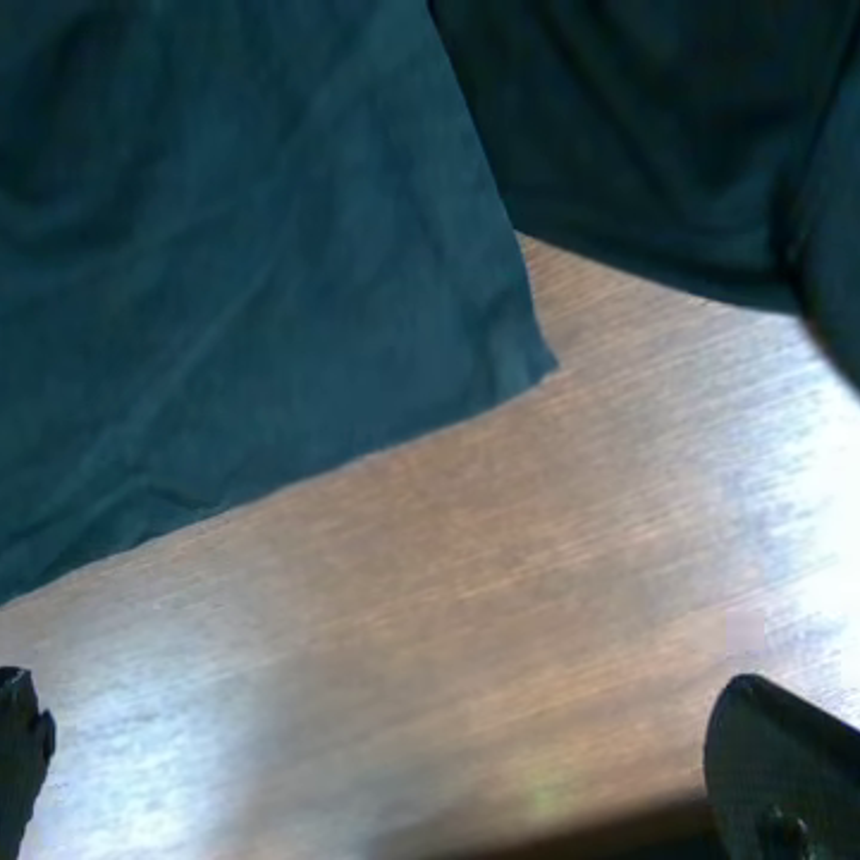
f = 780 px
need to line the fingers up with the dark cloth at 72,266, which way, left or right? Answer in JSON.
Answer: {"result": "left"}
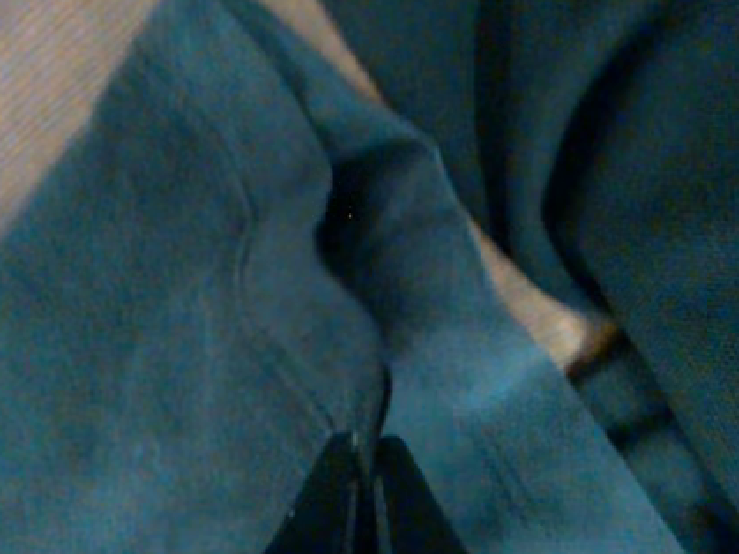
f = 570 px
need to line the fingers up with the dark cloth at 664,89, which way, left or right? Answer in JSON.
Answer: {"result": "right"}
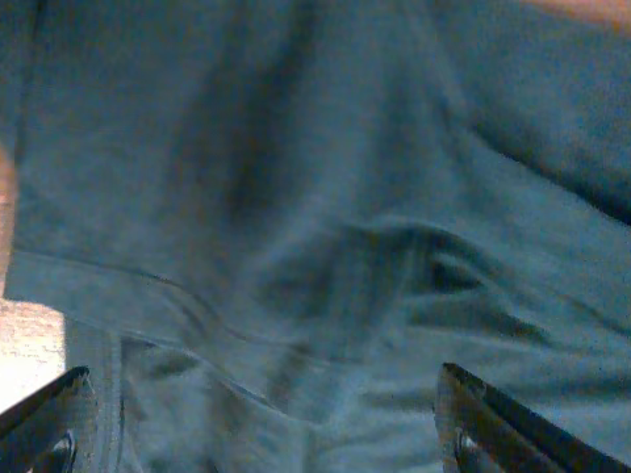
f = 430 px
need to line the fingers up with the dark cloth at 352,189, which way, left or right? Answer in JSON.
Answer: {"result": "right"}
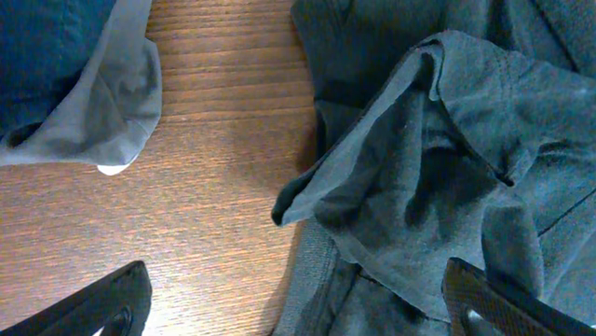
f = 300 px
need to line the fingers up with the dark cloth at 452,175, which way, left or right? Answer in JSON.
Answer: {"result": "right"}
